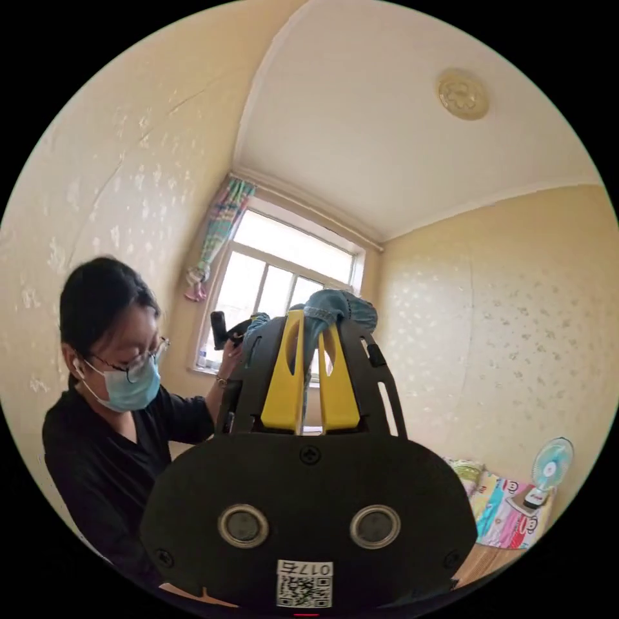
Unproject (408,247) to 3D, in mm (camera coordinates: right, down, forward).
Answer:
(1448, -997, 2301)

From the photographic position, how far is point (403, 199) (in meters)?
1.825

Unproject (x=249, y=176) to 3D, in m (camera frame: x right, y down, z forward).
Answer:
(-0.767, -1.790, 1.836)

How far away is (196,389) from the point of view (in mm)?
1559

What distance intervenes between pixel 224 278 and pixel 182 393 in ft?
4.375

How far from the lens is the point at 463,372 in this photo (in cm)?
126.2

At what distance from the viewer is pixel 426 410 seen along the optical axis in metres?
1.467

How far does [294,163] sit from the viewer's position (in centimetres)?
166.0

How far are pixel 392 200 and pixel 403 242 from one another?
0.707 metres

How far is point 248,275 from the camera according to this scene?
2.054 metres

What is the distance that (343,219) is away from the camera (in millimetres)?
2478

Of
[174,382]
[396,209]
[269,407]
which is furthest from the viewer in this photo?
[396,209]

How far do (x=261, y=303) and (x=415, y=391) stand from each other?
6.668ft

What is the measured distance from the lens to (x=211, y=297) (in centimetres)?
178.7

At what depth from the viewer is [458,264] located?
5.159ft

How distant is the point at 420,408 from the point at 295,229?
273.4 centimetres

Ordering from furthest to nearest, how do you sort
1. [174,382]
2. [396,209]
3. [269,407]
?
1. [396,209]
2. [174,382]
3. [269,407]

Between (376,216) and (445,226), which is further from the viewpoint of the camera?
(376,216)

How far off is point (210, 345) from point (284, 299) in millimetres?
1044

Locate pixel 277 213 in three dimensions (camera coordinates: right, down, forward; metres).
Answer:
(-0.429, -1.375, 2.165)

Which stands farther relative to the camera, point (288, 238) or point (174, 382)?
point (288, 238)

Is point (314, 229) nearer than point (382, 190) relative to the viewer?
No

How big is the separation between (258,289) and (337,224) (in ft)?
4.882
